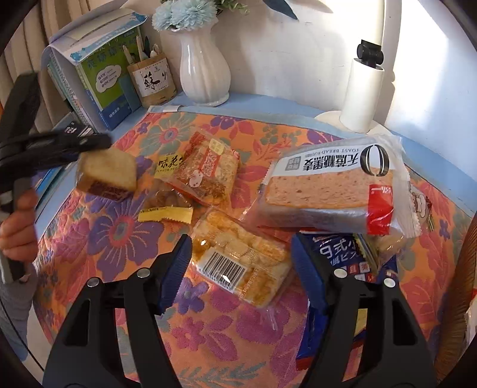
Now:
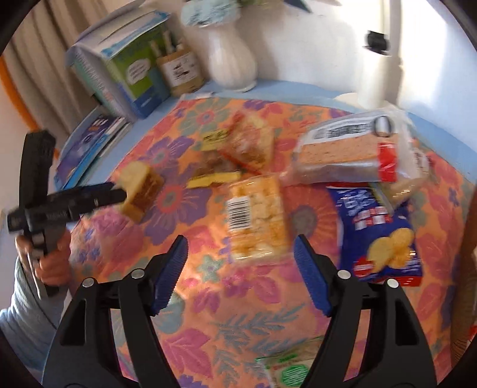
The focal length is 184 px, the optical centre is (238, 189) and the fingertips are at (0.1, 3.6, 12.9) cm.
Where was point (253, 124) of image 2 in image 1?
[212, 149]
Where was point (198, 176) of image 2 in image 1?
[148, 208]
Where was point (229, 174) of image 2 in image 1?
[180, 210]
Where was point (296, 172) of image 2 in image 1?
[260, 213]
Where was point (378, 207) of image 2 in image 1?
[360, 263]
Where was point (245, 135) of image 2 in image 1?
[200, 164]
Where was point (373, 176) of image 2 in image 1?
[359, 228]
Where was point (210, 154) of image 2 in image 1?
[161, 184]
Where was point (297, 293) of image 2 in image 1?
[255, 352]
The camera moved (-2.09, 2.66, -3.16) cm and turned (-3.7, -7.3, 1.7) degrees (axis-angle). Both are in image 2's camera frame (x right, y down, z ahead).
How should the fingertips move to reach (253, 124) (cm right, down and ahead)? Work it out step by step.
Same point in image 1: (212, 149)
Lens distortion: small
Without the rotation = (212, 149) rotated by (3.7, 7.3, -1.7) degrees = (234, 137)
Shift in x = 234 − 253 = -19 px
Pixels from centre = 234 − 238 = -4 px
Depth = (focal length × move right − pixels from centre × move ahead) ÷ shift = (184 × (-2.09) − (-4) × (-3.16)) ÷ (-19) = (-384.56 − 12.64) ÷ (-19) = -397.2 ÷ (-19) = 20.9 cm
Right of the camera ≈ 1.8 cm
Down from the camera ≈ -7.8 cm
From the fingertips = (right, down, depth) − fingertips = (1.8, -7.8, 20.9) − (0.1, 3.6, 12.9) = (1.7, -11.4, 8.0) cm
Would the fingertips close on that exact spot? no
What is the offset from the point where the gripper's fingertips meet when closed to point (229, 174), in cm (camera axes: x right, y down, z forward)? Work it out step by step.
Same point in image 1: (180, 210)
Lens distortion: small
Without the rotation = (180, 210) rotated by (3.7, 7.3, -1.7) degrees = (206, 199)
Shift in y = 199 − 174 = 25 px
Pixels from centre = 199 − 189 = 10 px
Depth = (focal length × move down − pixels from centre × move ahead) ÷ shift = (184 × 2.66 − 10 × (-3.16)) ÷ 25 = (489.44 − (-31.6)) ÷ 25 = 521.04 ÷ 25 = 20.8 cm
Right of the camera = (x − centre x) × depth ÷ focal length = (229 − 238) × 20.8 ÷ 184 = -1.0 cm
Down from the camera = (y − centre y) × depth ÷ focal length = (174 − 189) × 20.8 ÷ 184 = -1.7 cm
From the fingertips = (right, down, depth) − fingertips = (-1.0, -1.7, 20.8) − (0.1, 3.6, 12.9) = (-1.1, -5.3, 7.9) cm
Would the fingertips close on that exact spot? no
